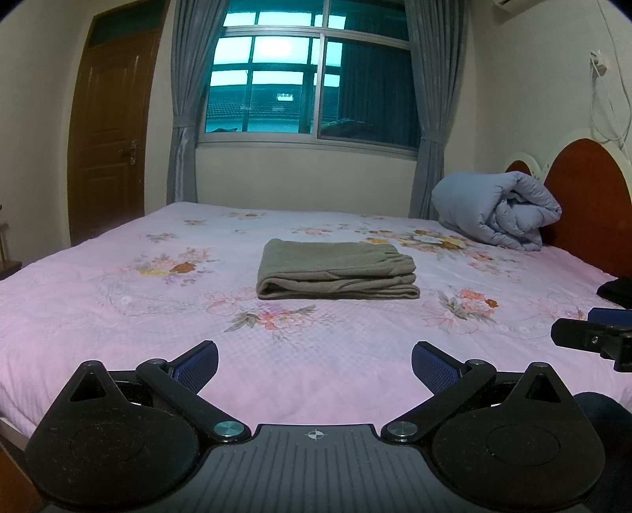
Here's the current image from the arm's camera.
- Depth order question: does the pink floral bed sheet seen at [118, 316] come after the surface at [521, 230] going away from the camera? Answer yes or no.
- no
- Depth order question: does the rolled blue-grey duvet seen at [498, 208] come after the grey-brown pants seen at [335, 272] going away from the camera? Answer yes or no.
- yes
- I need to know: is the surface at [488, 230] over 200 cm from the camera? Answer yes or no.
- no
